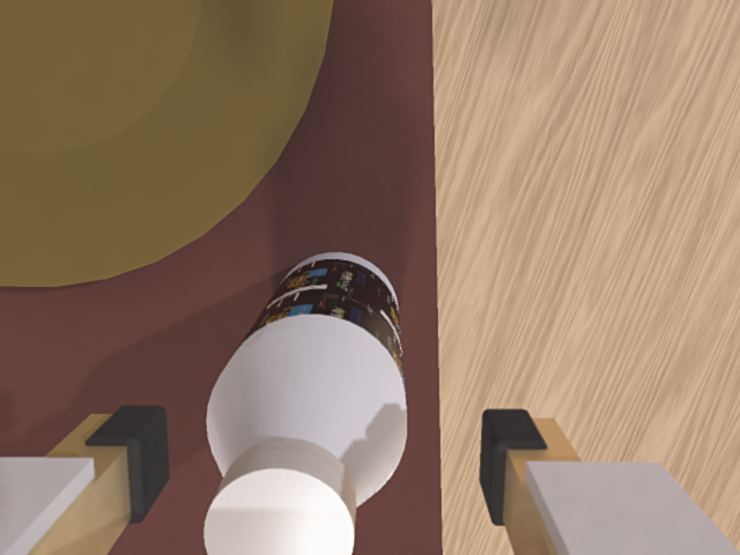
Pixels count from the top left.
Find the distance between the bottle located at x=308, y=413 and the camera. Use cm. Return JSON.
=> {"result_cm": 15.2}
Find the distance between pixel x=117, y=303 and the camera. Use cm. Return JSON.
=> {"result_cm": 29.2}
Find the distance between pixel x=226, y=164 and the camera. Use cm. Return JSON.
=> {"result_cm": 26.0}
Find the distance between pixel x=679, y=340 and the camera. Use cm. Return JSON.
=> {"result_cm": 29.0}
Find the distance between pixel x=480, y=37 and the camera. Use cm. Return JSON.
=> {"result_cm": 26.4}
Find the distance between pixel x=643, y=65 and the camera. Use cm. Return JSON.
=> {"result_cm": 26.5}
